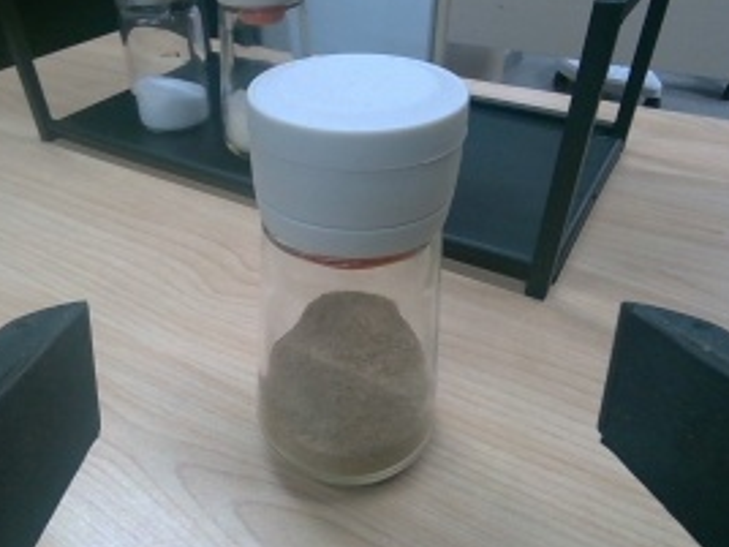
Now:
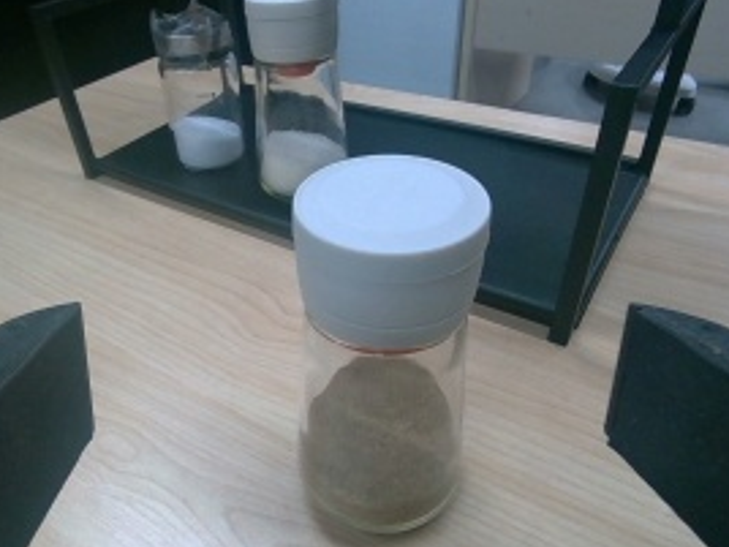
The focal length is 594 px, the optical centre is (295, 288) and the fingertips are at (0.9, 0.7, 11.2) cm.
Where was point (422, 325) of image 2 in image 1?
[397, 225]
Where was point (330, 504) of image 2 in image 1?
[292, 454]
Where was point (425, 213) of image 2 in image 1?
[397, 96]
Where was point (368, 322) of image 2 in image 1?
[335, 223]
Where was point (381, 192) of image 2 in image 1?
[349, 80]
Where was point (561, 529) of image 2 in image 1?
[542, 480]
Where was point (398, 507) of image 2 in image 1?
[366, 454]
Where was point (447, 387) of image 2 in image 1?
[421, 318]
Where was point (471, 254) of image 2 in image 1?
[450, 138]
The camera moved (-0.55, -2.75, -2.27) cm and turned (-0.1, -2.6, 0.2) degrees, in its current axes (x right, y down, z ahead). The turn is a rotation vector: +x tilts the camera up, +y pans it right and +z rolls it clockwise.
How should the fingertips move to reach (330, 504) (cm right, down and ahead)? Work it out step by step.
Match in image 1: (292, 454)
Lens distortion: small
Without the rotation = (292, 454) rotated by (0.1, 2.6, -0.2) degrees = (320, 453)
Parallax in y = 453 - 504 = -51 px
Pixels from centre = 453 - 288 = 165 px
Depth = (focal length * move down - pixels from centre * move ahead) / parallax = (594 * (-2.75) - 165 * (-2.27)) / (-51) = (-1633.5 - (-374.55)) / (-51) = -1258.95 / (-51) = 24.7 cm
Right of the camera = (x - centre x) * depth / focal length = (330 - 295) * 24.7 / 594 = 1.5 cm
Down from the camera = (y - centre y) * depth / focal length = (504 - 288) * 24.7 / 594 = 9.0 cm
From the fingertips = (right, down, depth) - fingertips = (1.5, 9.0, 24.7) - (0.9, 0.7, 11.2) = (0.6, 8.3, 13.5) cm
Would the fingertips close on that exact spot? no
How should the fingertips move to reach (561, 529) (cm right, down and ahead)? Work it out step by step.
Match in image 1: (542, 480)
Lens distortion: small
Without the rotation = (542, 480) rotated by (0.1, 2.6, -0.2) degrees = (575, 482)
Parallax in y = 482 - 529 = -47 px
Pixels from centre = 482 - 288 = 194 px
Depth = (focal length * move down - pixels from centre * move ahead) / parallax = (594 * (-2.75) - 194 * (-2.27)) / (-47) = (-1633.5 - (-440.38)) / (-47) = -1193.12 / (-47) = 25.4 cm
Right of the camera = (x - centre x) * depth / focal length = (561 - 295) * 25.4 / 594 = 11.4 cm
Down from the camera = (y - centre y) * depth / focal length = (529 - 288) * 25.4 / 594 = 10.3 cm
From the fingertips = (right, down, depth) - fingertips = (11.4, 10.3, 25.4) - (0.9, 0.7, 11.2) = (10.5, 9.6, 14.2) cm
Would the fingertips close on that exact spot? no
